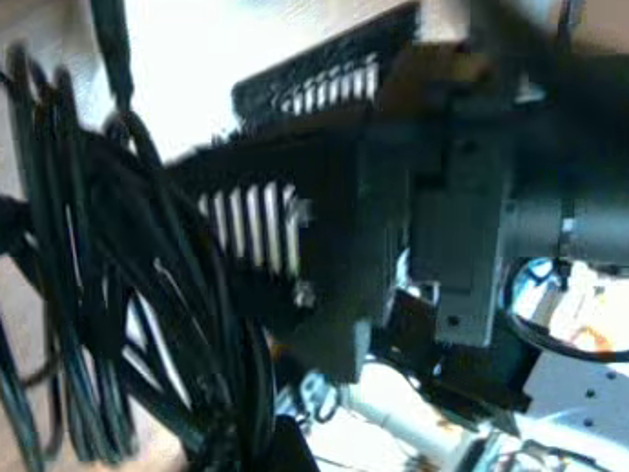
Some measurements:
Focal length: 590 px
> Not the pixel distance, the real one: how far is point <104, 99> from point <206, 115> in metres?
0.064
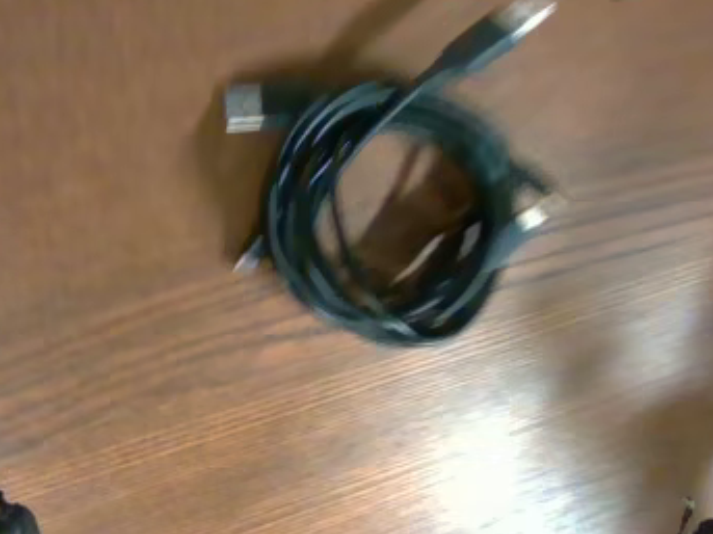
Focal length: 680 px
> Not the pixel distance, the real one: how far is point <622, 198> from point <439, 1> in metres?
0.117
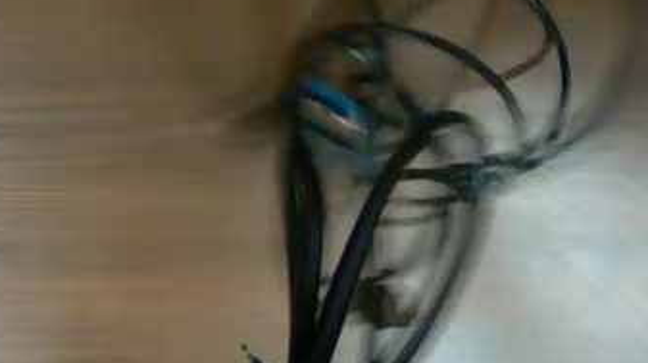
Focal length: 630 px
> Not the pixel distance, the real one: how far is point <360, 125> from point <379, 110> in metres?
0.010
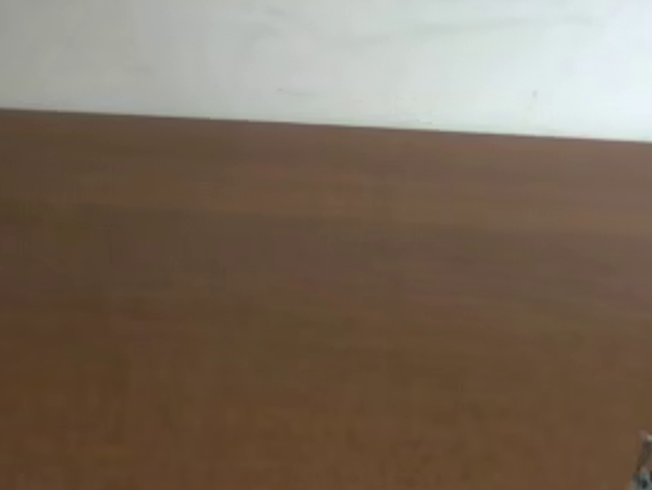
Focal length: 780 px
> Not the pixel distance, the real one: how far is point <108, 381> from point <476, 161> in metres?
0.325
